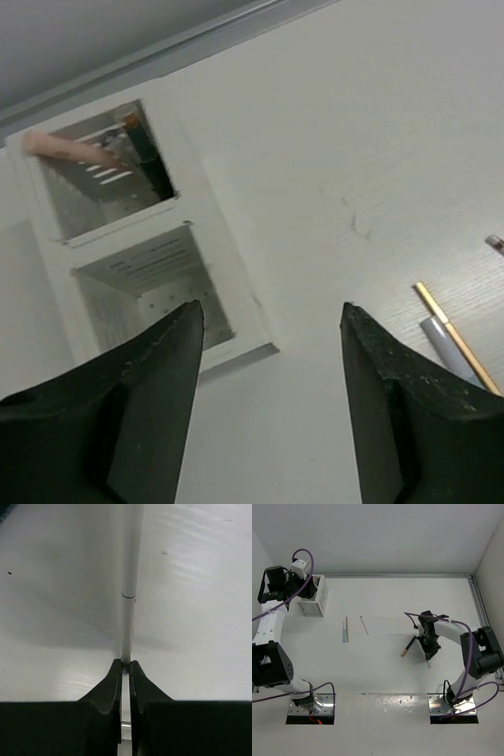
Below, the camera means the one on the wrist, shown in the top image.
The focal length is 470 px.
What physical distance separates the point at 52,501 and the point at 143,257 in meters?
0.248

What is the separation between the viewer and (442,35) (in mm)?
437

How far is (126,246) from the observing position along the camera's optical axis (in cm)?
28.1

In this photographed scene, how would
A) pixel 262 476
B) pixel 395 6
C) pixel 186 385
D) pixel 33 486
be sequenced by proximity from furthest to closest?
pixel 395 6 > pixel 262 476 > pixel 186 385 > pixel 33 486

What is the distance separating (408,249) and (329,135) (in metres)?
0.128

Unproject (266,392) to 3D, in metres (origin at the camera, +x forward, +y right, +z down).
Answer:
(0.376, 0.012, 0.113)

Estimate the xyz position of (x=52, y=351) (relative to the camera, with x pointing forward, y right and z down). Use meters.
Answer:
(0.406, -0.168, 0.084)

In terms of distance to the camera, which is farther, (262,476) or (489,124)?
(489,124)

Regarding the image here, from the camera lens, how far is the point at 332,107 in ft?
1.420

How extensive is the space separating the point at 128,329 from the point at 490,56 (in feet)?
1.337

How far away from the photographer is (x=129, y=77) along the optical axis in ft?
1.567

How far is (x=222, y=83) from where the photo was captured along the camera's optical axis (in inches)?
17.81

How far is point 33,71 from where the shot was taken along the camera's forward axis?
0.478m

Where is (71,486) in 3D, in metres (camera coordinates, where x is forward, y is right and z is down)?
(0.065, -0.024, 0.032)

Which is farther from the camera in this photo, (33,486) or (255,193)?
(255,193)

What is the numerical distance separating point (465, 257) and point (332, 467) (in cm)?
20.3

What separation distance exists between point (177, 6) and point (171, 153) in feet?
0.841

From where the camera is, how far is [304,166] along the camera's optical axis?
1.382ft

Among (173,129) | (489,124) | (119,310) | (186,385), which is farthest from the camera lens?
(489,124)

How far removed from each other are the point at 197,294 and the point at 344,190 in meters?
0.158

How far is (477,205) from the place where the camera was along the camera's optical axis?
0.392 m

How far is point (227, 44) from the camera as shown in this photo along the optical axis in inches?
18.53

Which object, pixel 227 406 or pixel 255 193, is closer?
pixel 227 406
